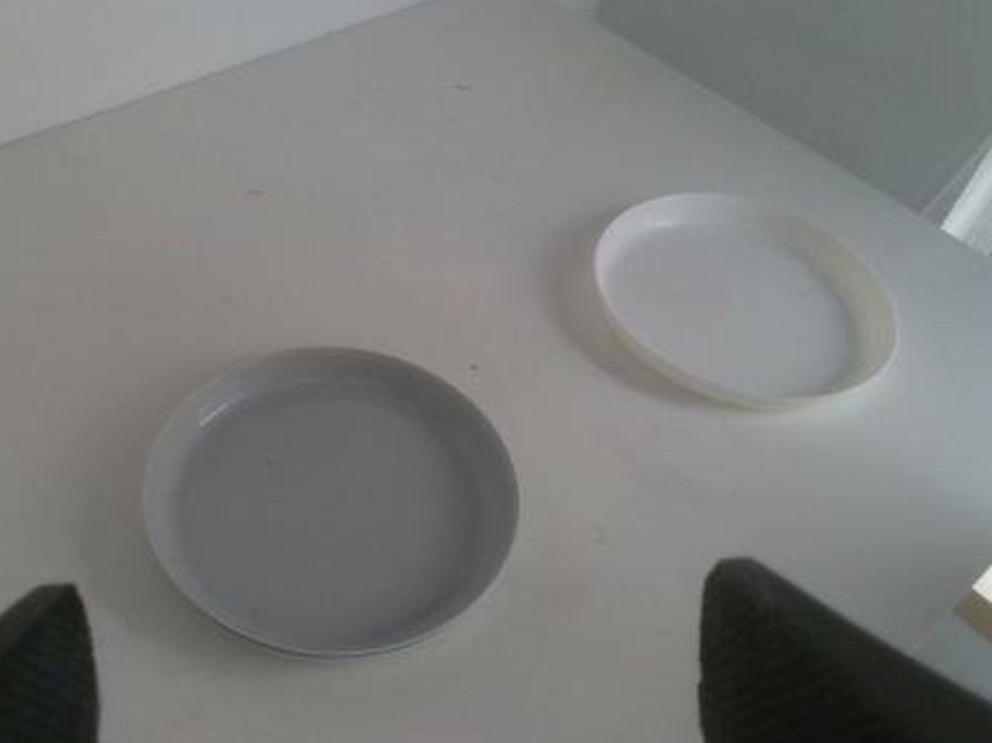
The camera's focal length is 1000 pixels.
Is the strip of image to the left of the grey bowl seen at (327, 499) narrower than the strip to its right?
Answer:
yes
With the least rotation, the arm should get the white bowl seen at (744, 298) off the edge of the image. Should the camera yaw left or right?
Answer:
left
